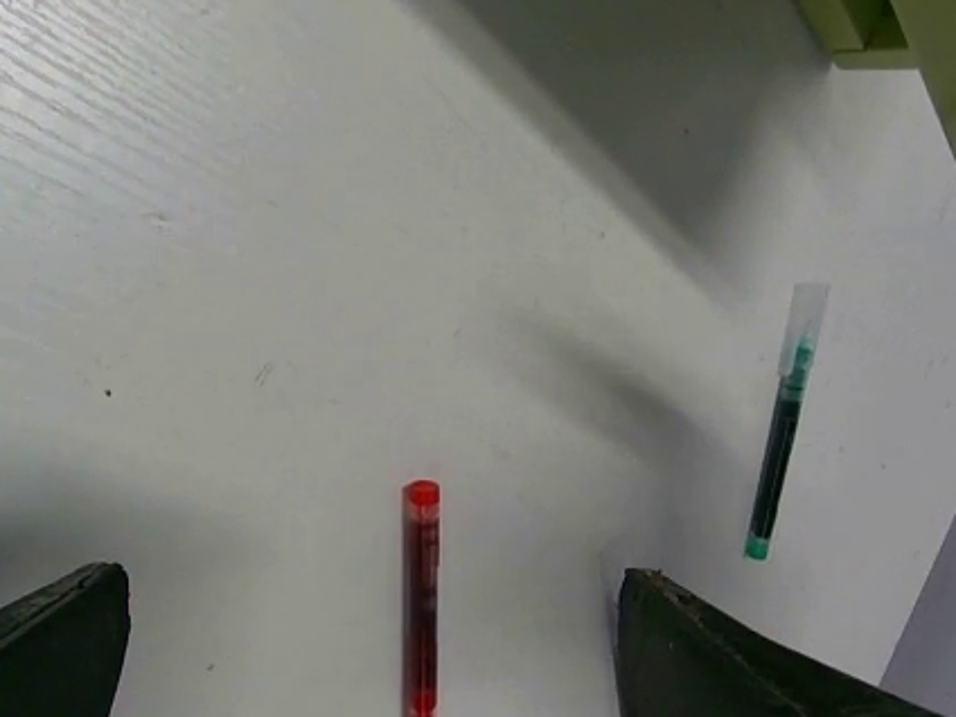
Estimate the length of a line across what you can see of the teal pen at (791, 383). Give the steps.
Real span ≈ 14.1 cm
Edge pixels: (755, 560), (812, 284)
Apparent span = sqrt((812 - 755)^2 + (560 - 284)^2) = 282 px
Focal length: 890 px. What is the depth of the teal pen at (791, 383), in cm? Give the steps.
Depth = focal length * real span / apparent span = 890 * 14.1 / 282 = 44.5 cm
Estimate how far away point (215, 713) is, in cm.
25.9
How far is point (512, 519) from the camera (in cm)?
32.2
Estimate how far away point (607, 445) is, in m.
0.345
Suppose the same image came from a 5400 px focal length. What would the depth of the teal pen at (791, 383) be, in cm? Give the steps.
Depth = focal length * real span / apparent span = 5400 * 14.1 / 282 = 270.0 cm
